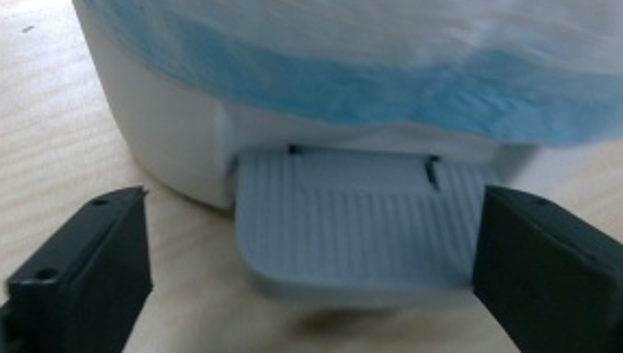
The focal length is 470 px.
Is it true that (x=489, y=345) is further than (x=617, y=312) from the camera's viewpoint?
Yes

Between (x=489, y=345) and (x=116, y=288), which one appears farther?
(x=489, y=345)

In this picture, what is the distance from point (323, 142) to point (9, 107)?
124mm

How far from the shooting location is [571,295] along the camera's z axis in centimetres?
7.5

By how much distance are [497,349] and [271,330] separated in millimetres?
64

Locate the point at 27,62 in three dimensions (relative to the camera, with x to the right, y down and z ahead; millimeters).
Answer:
(-113, -46, 179)

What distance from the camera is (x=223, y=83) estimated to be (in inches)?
4.14

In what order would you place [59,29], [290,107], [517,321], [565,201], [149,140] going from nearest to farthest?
[517,321] < [290,107] < [149,140] < [565,201] < [59,29]

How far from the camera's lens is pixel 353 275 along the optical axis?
9.5cm

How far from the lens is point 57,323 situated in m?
0.062

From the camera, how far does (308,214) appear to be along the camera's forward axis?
10.2cm

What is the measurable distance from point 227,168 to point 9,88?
104 millimetres

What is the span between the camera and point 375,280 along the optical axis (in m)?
0.095

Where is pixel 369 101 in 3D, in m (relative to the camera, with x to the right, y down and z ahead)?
(0.013, -0.017, 0.109)

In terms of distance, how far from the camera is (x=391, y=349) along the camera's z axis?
0.435ft

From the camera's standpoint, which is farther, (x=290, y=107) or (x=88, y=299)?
(x=290, y=107)

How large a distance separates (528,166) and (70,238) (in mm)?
112

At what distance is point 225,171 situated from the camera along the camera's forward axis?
130 mm

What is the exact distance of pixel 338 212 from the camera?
104 millimetres

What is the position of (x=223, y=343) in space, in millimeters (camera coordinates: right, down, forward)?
(-24, 45, 127)

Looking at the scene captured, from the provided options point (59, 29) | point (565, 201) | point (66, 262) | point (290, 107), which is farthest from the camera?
point (59, 29)

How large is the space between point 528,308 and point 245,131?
6.7 centimetres

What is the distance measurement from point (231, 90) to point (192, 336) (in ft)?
0.223
